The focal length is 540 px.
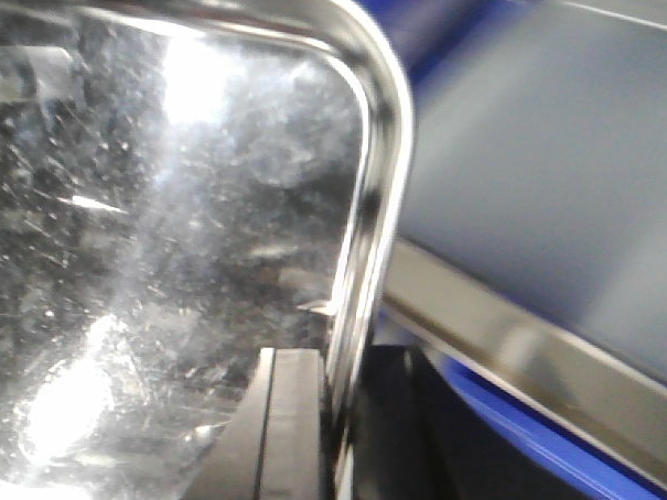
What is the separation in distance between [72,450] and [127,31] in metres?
0.109

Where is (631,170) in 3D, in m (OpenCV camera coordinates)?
(0.160, -0.043, 0.297)

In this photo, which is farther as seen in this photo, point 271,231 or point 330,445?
point 271,231

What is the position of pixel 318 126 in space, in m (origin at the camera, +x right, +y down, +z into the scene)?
(-0.004, -0.030, 0.133)

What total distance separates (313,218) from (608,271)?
0.198m

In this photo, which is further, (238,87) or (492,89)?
(492,89)

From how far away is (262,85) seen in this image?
13.3 cm

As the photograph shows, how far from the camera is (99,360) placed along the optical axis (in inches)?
5.70

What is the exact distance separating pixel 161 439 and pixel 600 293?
21.7cm

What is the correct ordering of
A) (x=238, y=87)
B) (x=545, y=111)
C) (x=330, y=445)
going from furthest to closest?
(x=545, y=111)
(x=238, y=87)
(x=330, y=445)

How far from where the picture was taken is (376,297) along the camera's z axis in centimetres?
11.5

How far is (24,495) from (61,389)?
0.029 metres

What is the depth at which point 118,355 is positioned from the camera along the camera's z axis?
0.144 m

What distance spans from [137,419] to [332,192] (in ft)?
0.252

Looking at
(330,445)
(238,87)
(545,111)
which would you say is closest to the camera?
(330,445)

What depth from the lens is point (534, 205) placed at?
0.299m

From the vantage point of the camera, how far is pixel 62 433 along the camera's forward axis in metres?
0.145

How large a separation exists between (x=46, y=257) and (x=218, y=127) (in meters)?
0.059

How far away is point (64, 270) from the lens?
14.6 cm

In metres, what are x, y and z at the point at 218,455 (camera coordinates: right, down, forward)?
(-0.016, 0.029, 0.078)

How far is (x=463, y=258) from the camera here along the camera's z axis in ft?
0.937

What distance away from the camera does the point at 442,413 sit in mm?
85

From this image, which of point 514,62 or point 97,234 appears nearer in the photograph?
point 97,234
